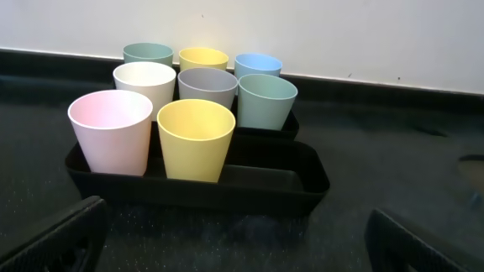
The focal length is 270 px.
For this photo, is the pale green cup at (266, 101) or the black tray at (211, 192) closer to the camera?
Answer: Closer: the black tray
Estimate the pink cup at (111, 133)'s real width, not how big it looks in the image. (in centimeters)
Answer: About 6.5cm.
